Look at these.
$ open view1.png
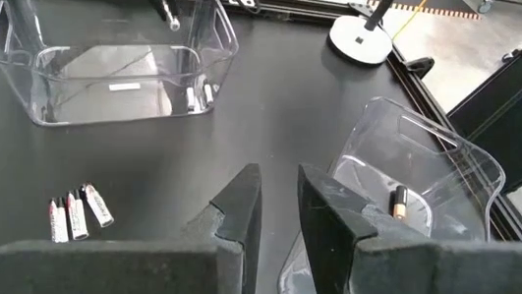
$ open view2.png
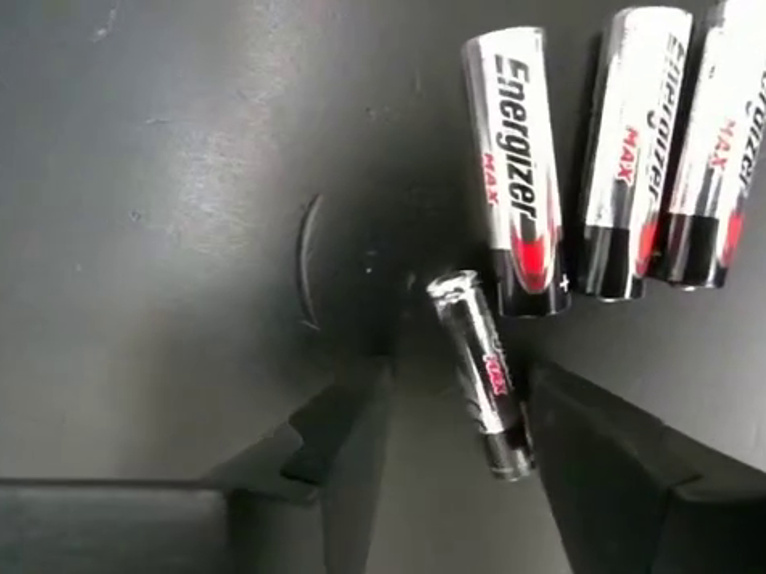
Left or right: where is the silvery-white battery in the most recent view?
Right
